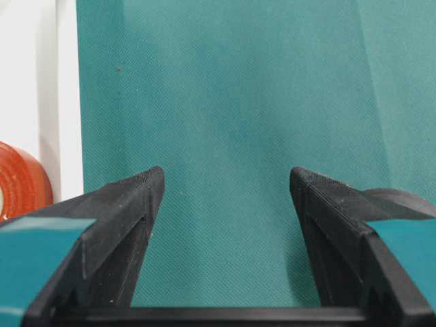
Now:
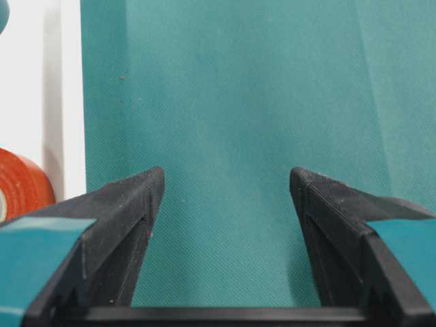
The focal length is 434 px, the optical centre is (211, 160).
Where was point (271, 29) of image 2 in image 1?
[270, 18]
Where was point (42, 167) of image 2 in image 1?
[38, 157]
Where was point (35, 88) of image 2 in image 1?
[31, 78]
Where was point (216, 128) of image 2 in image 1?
[215, 119]
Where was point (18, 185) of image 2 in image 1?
[14, 177]
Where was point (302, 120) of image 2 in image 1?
[301, 110]
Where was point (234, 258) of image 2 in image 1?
[233, 250]
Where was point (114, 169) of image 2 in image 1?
[111, 161]
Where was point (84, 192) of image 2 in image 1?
[82, 183]
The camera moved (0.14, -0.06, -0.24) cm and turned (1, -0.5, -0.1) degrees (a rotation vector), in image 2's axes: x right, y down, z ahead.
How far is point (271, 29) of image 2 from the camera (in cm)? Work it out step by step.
In image 1: (270, 18)
Lens distortion: small
Without the rotation = (270, 18) rotated by (-1, 0.5, 0.1) degrees = (274, 26)
Disparity in x = 274 - 271 = 3 px, too small to triangulate
Depth by eye ≈ 25.9 cm
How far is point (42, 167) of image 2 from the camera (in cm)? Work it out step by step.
In image 1: (38, 157)
Lens distortion: small
Without the rotation = (38, 157) rotated by (-1, 0.5, 0.1) degrees = (42, 164)
Disparity in y = 164 - 167 = -3 px, too small to triangulate
Depth by eye ≈ 25.6 cm
